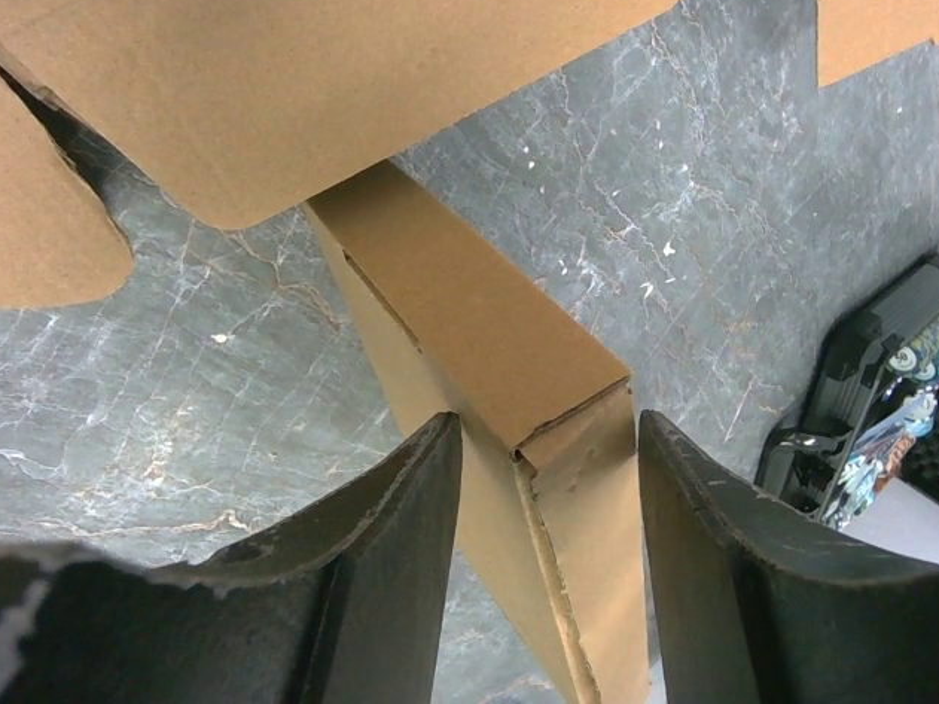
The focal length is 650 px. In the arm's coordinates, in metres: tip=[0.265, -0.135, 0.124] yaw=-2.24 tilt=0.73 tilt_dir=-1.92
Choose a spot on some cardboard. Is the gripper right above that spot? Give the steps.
Cardboard: pixel (481, 353)
Going straight down, the gripper lands at: (546, 428)
Offset right in the image ~ -0.010 m
Offset up in the image ~ 0.022 m
Image right, in the arm's axes = (cos(yaw), sin(yaw)) = (cos(-2.24), sin(-2.24)) = (-0.620, -0.784)
Image up, in the arm's axes = (-sin(yaw), cos(yaw)) = (0.784, -0.620)
Move = offset right * image right + offset up * image up = -0.010 * (-0.620, -0.784) + 0.022 * (0.784, -0.620) = (0.023, -0.006) m
Goal = tip + move = (0.265, -0.135) + (0.023, -0.006) = (0.288, -0.141) m
Length of the move = sqrt(0.023**2 + (-0.006)**2) = 0.024 m
Lined up (within 0.02 m)? 0.024 >= 0.02, so no
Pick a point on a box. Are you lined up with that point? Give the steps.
Box: pixel (258, 90)
Going straight down, the gripper lands at: (546, 428)
Offset right in the image ~ -0.018 m
Offset up in the image ~ 0.061 m
Image right, in the arm's axes = (cos(yaw), sin(yaw)) = (cos(-2.24), sin(-2.24)) = (-0.620, -0.784)
Image up, in the arm's axes = (-sin(yaw), cos(yaw)) = (0.784, -0.620)
Move = offset right * image right + offset up * image up = -0.018 * (-0.620, -0.784) + 0.061 * (0.784, -0.620) = (0.059, -0.024) m
Goal = tip + move = (0.265, -0.135) + (0.059, -0.024) = (0.324, -0.159) m
Length of the move = sqrt(0.059**2 + (-0.024)**2) = 0.064 m
Lined up (within 0.02 m)? 0.064 >= 0.02, so no
